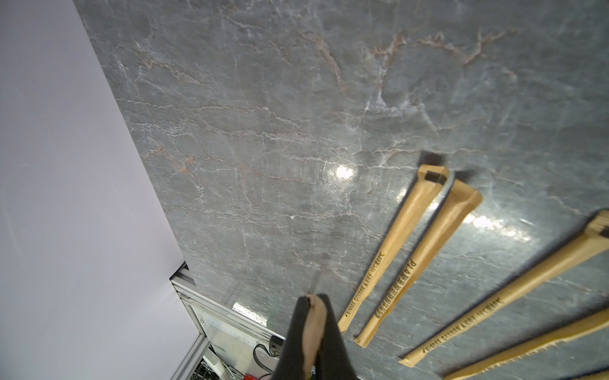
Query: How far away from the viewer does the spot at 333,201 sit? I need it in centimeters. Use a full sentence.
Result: Looking through the camera, the spot at 333,201 is about 15.3 cm away.
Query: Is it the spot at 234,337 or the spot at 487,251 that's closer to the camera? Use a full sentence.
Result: Checking the spot at 234,337 against the spot at 487,251, the one with less depth is the spot at 487,251.
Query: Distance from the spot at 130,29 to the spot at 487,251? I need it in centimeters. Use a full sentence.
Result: The spot at 487,251 and the spot at 130,29 sit about 25.8 cm from each other.
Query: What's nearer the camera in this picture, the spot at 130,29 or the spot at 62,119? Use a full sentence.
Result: Measured from the camera, the closer of the spot at 130,29 and the spot at 62,119 is the spot at 130,29.
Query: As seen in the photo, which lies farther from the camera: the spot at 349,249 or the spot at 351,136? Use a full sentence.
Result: Checking the spot at 349,249 against the spot at 351,136, the farther from the camera turns out to be the spot at 349,249.
